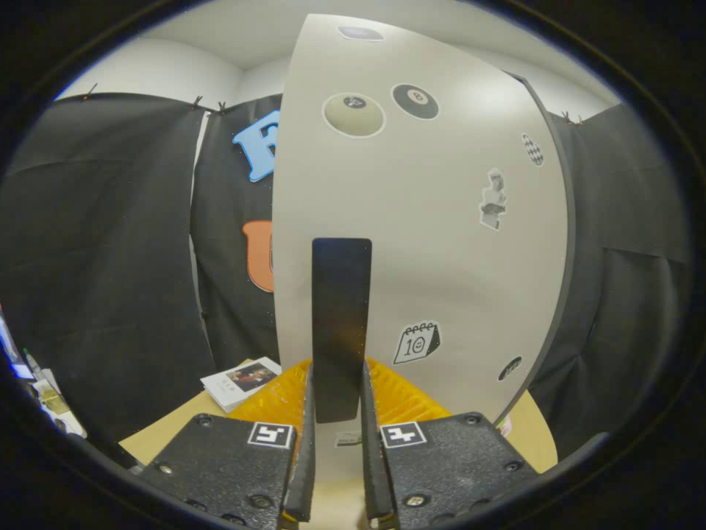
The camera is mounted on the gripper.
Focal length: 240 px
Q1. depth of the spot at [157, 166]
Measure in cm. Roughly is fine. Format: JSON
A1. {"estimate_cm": 71}

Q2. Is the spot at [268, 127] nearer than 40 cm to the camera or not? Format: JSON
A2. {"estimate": false}

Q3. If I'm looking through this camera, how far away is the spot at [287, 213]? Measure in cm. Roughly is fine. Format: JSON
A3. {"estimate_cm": 15}

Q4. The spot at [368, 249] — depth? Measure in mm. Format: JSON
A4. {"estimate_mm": 124}

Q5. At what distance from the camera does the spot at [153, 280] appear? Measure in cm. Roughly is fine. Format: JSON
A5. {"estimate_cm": 76}

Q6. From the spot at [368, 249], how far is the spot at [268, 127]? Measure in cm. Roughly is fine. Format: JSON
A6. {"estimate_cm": 109}

